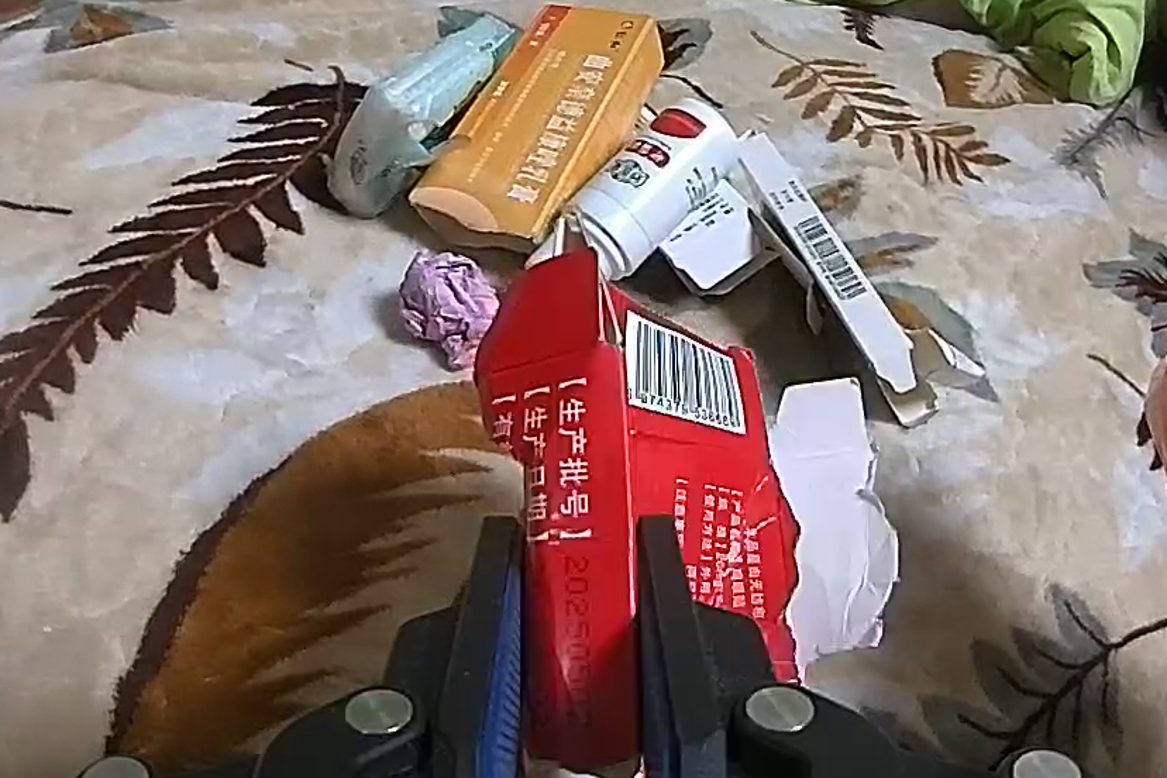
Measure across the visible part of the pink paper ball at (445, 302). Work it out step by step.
Actual size: about 2.7 cm
Edge pixels: (425, 346), (467, 258)
Size in pixels = sqrt((467 - 425)^2 + (346 - 258)^2) = 98 px
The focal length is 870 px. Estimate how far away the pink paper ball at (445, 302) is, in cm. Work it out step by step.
Distance from the camera = focal length * actual size / size in pixels = 870 * 2.7 / 98 = 24.0 cm
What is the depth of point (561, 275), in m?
0.12
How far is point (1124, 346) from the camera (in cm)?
34.4
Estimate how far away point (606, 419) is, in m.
0.11
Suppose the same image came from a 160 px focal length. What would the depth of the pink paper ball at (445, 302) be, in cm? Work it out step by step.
Distance from the camera = focal length * actual size / size in pixels = 160 * 2.7 / 98 = 4.4 cm
